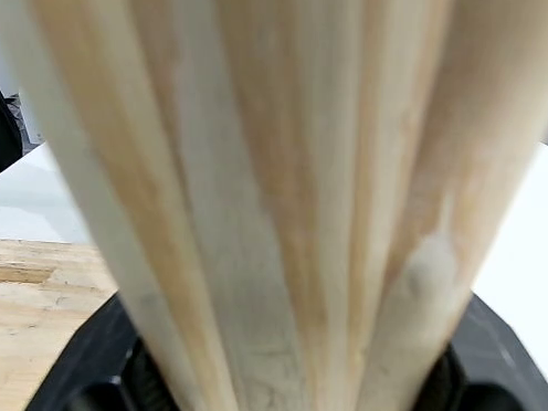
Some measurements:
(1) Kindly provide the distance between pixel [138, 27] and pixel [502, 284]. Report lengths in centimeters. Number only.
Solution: 24.7
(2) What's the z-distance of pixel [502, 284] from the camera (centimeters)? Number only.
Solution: 20.8
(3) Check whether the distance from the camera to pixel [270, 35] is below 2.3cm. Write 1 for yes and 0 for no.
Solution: 0
